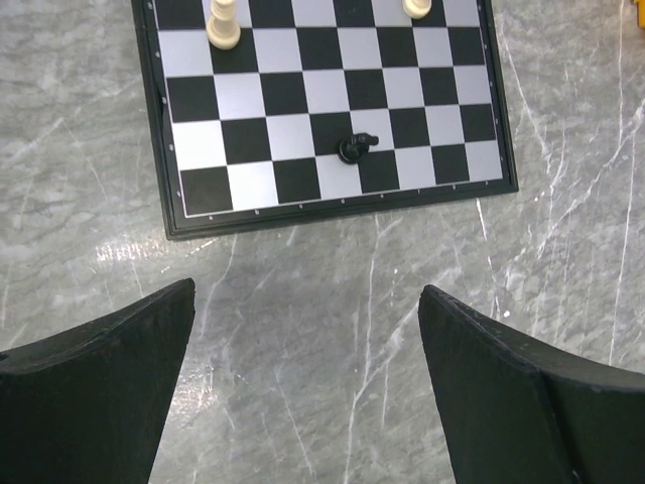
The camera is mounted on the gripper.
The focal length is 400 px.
Q1. Are my fingertips within 4 in of the chessboard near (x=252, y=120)?
A1. nope

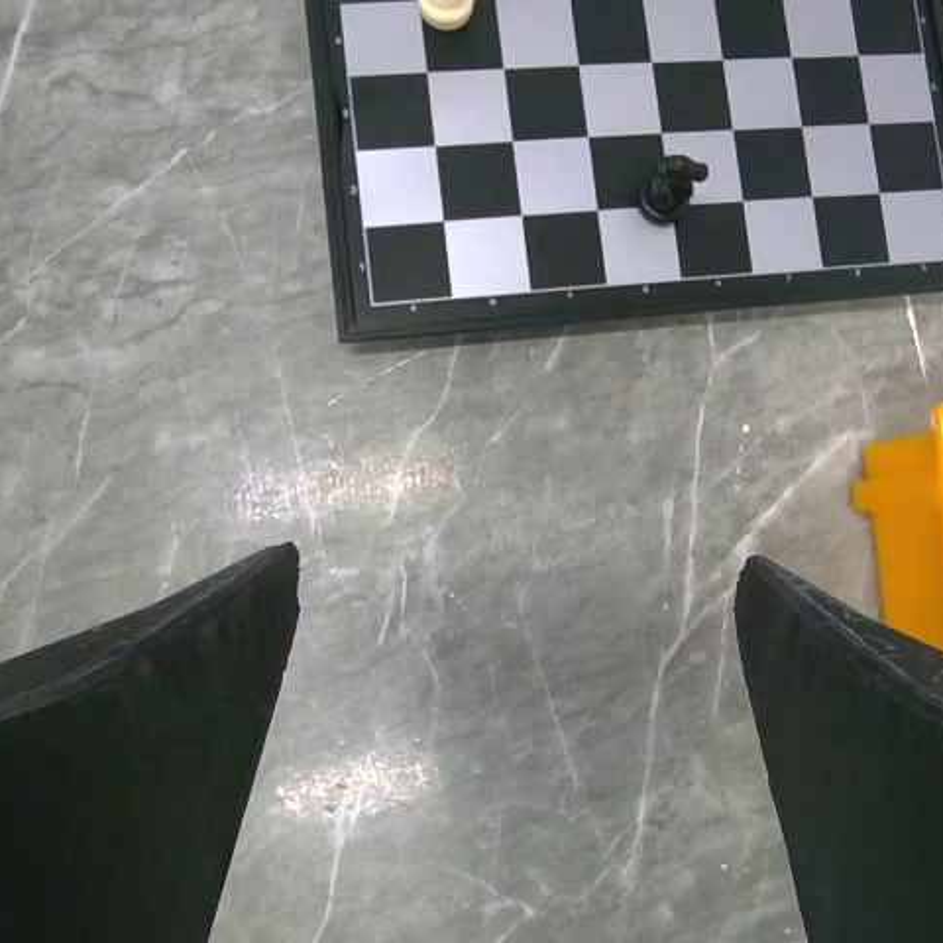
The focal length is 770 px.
Q2. Are my fingertips within 20 in of the chessboard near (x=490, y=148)?
A2. yep

